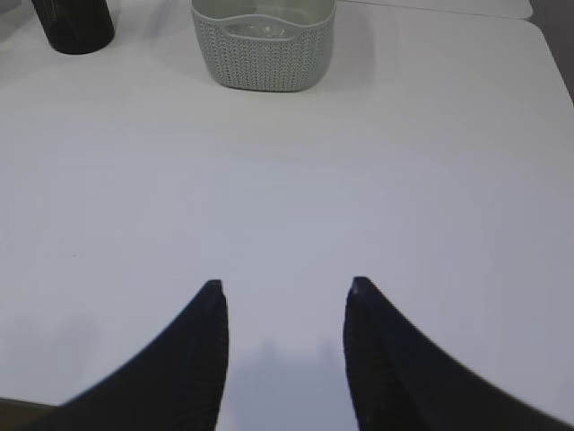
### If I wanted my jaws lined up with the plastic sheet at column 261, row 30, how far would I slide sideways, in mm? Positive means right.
-16

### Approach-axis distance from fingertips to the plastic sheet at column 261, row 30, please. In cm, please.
38

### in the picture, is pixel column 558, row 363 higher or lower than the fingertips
lower

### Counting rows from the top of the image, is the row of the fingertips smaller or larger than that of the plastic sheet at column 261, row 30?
larger

